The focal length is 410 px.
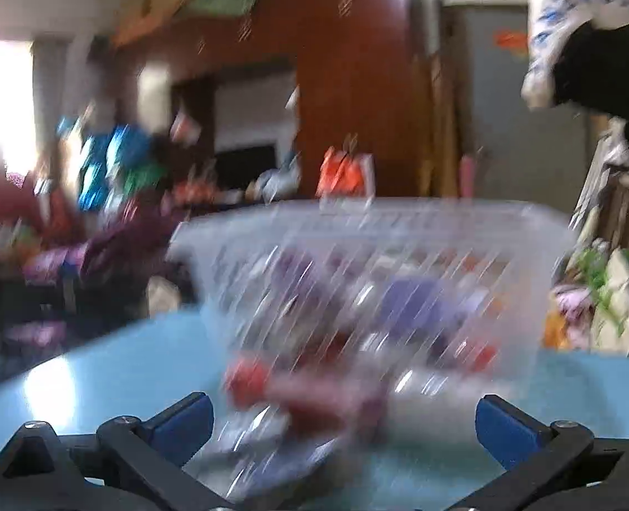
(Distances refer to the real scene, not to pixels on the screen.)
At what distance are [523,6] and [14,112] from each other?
4.167m

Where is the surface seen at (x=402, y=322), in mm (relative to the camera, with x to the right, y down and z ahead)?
(55, 41, 252)

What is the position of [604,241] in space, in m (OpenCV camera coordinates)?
(1.192, -0.091, 1.414)

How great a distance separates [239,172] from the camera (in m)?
3.282

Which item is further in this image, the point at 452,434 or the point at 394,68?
the point at 394,68

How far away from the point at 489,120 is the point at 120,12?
354.9 centimetres

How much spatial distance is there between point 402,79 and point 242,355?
2.415 m

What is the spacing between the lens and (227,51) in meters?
2.831

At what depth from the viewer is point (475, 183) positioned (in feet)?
8.481

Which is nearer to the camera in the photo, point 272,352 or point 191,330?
point 272,352

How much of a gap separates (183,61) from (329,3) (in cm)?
131.0

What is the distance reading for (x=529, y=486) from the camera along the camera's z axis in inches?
2.25

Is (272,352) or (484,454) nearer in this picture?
(484,454)

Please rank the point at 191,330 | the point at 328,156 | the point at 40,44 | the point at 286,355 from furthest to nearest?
the point at 40,44 → the point at 328,156 → the point at 191,330 → the point at 286,355

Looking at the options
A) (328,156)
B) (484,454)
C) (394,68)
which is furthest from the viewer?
(328,156)

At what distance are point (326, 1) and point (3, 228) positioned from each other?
2.766 meters

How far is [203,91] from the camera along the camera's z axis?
3388 millimetres

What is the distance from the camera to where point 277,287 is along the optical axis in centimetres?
27.5

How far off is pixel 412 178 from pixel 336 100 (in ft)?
2.309

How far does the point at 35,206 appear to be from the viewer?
278.1 cm

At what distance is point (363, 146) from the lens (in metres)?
2.530

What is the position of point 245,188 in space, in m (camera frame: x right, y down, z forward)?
(-0.541, -0.524, 3.190)

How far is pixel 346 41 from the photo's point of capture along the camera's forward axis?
2429 millimetres
